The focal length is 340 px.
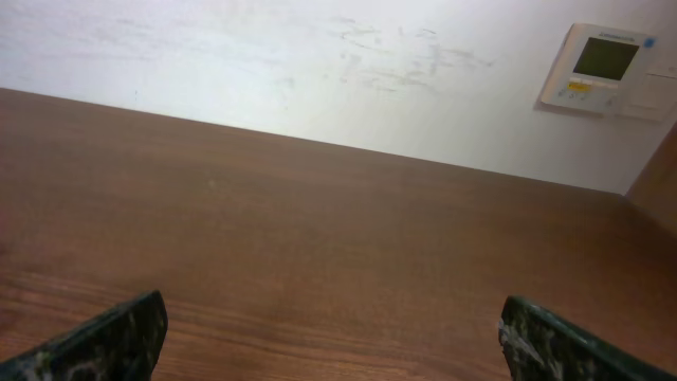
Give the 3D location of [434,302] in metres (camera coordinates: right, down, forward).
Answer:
(0.097, 0.111, 0.335)

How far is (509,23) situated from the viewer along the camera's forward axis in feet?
1.684

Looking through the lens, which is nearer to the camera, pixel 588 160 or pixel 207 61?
pixel 207 61

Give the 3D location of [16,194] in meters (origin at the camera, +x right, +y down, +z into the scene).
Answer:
(-0.346, 0.006, 0.369)

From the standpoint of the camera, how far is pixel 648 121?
577mm

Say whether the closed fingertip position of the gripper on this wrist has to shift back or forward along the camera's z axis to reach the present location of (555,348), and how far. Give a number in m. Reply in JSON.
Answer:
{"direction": "back", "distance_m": 0.022}

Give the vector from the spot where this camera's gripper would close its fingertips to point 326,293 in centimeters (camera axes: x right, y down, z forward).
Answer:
(-0.8, 6.3, 22.7)

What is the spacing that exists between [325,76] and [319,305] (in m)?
0.388

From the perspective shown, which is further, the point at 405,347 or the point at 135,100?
the point at 135,100

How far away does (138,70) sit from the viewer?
57.5cm

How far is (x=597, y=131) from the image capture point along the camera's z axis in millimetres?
591

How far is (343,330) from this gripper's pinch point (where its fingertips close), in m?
0.213

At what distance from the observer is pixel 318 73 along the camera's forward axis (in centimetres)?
56.5

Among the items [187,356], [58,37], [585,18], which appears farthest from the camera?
[58,37]

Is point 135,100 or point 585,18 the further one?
point 135,100

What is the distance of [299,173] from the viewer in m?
0.517

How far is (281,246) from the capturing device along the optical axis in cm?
36.9

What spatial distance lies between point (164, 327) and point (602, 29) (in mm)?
662

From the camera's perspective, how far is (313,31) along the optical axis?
1.748 ft

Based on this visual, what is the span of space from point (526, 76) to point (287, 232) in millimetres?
459

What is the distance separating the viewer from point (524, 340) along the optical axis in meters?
0.084

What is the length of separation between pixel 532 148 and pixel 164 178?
603 millimetres

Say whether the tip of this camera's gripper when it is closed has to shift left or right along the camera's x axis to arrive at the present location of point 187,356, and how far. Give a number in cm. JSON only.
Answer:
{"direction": "left", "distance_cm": 10.8}

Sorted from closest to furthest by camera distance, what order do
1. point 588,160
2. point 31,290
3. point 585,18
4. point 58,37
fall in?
point 31,290 < point 585,18 < point 58,37 < point 588,160

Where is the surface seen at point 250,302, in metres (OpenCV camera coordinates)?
(-0.075, 0.099, 0.299)

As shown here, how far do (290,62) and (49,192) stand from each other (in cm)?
37.0

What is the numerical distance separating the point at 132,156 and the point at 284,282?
1.022 ft
